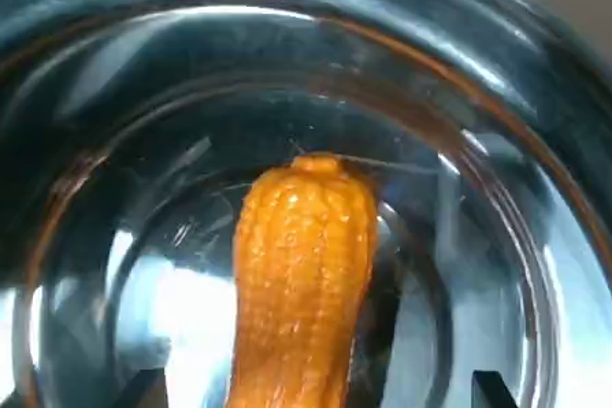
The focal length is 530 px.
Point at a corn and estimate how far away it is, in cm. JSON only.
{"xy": [295, 314], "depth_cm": 17.4}
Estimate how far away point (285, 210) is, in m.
0.174
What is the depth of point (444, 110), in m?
0.211
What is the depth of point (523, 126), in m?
0.199
